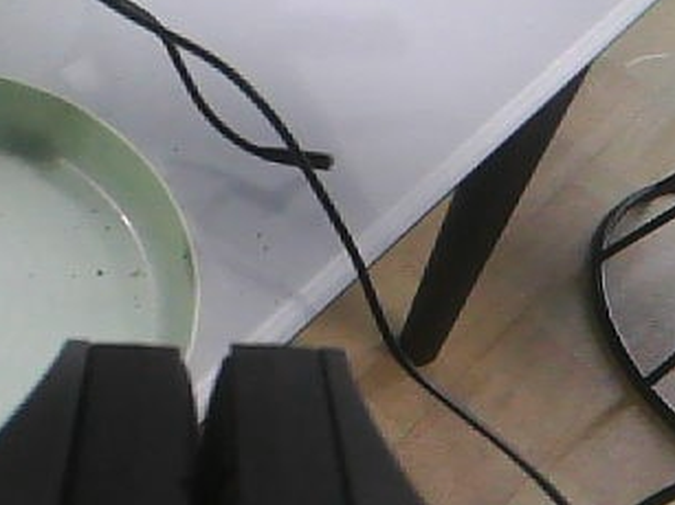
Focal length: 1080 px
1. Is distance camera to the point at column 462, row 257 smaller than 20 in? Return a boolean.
False
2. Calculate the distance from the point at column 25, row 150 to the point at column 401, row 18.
Approx. 7.6 in.
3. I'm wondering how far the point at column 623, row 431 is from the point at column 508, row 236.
Approx. 11.8 in.
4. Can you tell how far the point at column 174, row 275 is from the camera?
Approx. 14.7 in.
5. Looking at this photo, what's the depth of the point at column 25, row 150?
Approx. 15.5 in.
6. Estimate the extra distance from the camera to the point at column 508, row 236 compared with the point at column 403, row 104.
Approx. 42.0 in.
